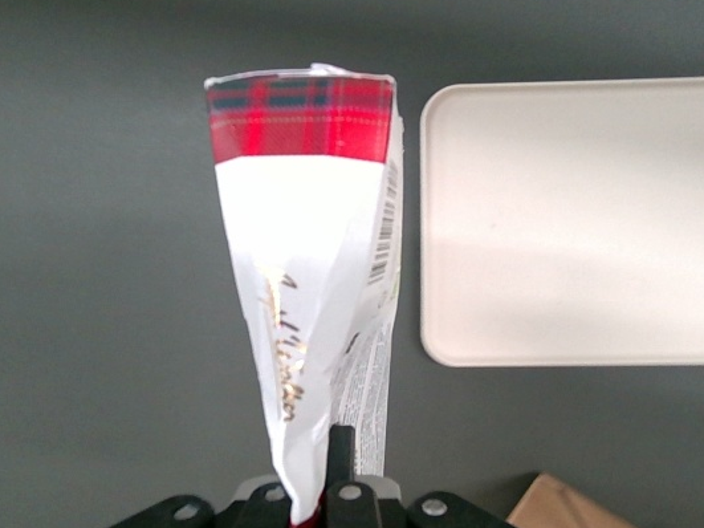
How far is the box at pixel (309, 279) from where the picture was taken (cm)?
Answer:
about 10.5 centimeters
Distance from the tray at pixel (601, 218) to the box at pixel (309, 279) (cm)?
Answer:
about 45.5 centimeters
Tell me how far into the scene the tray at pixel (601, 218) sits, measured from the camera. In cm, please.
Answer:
about 48.5 centimeters
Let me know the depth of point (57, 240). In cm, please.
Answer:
about 52.1 centimeters
